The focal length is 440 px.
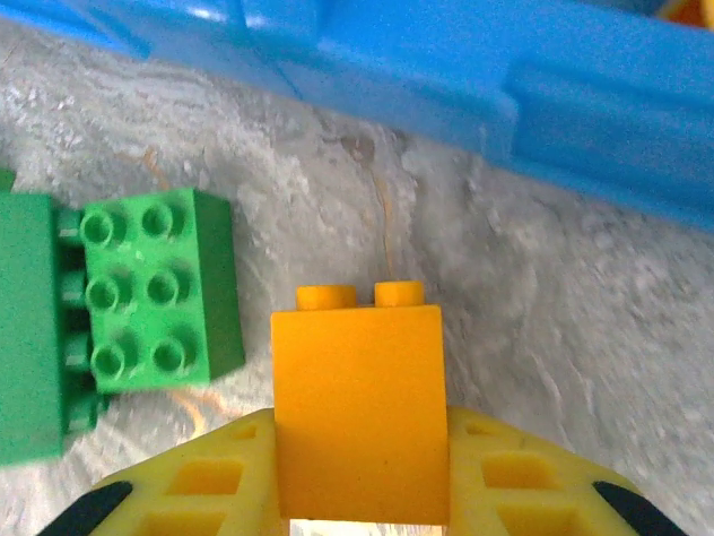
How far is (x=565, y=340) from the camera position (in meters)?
0.108

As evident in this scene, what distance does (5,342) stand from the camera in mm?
100

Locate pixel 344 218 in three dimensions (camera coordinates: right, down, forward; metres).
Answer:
(-0.003, -0.013, 0.118)

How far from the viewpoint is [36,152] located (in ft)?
0.449

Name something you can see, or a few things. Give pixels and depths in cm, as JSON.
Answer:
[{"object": "bench", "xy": [626, 335], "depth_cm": 10.5}, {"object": "blue tray", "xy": [582, 97], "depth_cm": 5.8}, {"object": "green brick", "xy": [158, 295], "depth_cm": 10.6}, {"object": "orange brick", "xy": [358, 403], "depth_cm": 7.8}]

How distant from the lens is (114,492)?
6.2 centimetres

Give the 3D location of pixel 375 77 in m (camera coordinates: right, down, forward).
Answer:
(0.003, -0.029, 0.067)

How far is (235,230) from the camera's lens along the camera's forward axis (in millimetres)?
124

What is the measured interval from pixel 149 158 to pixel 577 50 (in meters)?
0.116

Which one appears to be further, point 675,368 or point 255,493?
point 675,368

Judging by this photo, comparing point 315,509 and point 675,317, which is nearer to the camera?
point 315,509

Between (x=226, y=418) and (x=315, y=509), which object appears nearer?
(x=315, y=509)

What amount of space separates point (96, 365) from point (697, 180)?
0.421 feet

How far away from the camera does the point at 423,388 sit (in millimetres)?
77

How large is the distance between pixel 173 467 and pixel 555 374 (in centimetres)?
8.7

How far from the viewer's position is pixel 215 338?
0.110m

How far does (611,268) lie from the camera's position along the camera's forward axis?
4.18 inches
